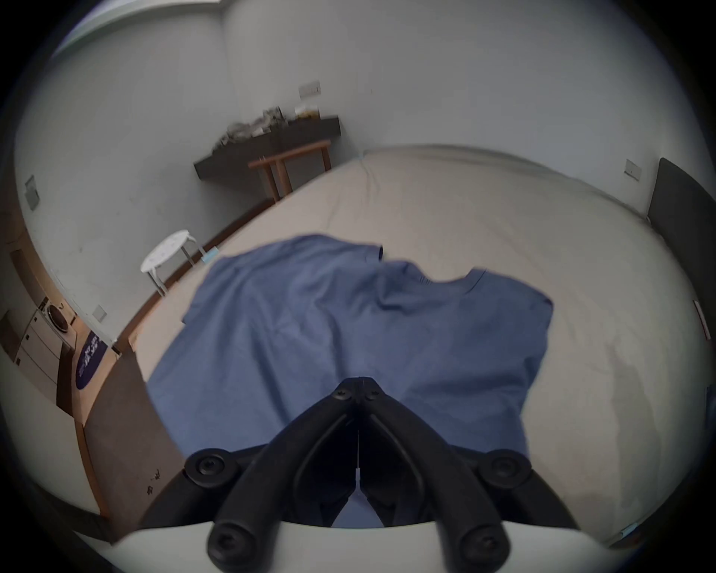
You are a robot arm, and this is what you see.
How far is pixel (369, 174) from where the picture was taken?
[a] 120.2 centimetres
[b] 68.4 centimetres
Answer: b
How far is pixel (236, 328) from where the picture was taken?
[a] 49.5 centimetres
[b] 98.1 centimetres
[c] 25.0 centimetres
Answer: c
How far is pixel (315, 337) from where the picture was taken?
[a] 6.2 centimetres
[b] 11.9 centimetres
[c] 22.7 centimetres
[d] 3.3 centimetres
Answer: c
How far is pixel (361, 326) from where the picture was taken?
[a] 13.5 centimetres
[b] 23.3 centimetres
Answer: b
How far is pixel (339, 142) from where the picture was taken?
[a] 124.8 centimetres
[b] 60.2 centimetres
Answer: a
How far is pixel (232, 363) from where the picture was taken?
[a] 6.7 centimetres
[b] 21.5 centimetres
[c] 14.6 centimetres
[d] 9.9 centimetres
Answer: b
